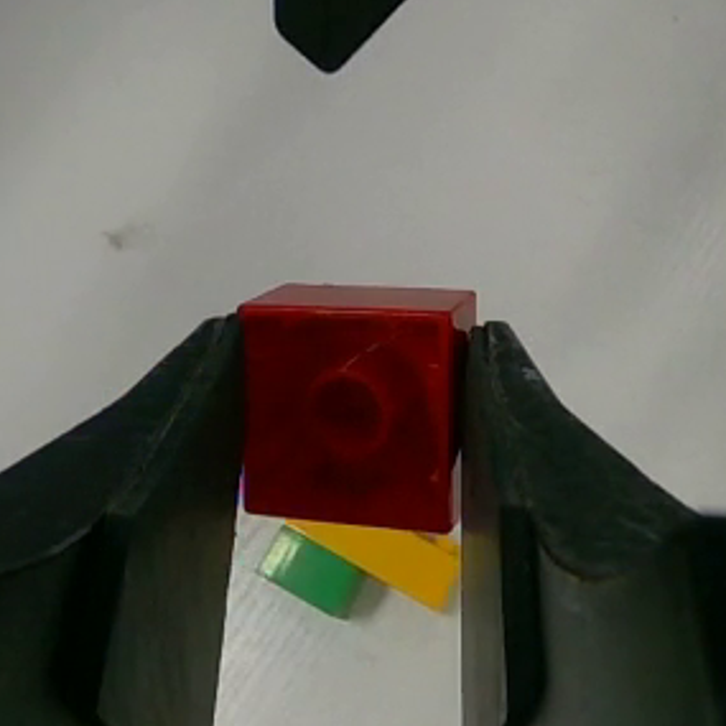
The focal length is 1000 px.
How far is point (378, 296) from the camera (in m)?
0.15
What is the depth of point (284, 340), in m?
0.14
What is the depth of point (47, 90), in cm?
48.9
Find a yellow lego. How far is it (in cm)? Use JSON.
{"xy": [419, 564], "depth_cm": 35.0}
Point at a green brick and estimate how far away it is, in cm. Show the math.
Position in the image: (299, 564)
Endpoints: (271, 549), (353, 597)
Span in pixels = sqrt((353 - 271)**2 + (597 - 549)**2) = 95 px
Physical span ~ 3.4 cm
Distance from the camera = focal length * physical span / span in pixels = 1000 * 3.4 / 95 = 35.8 cm
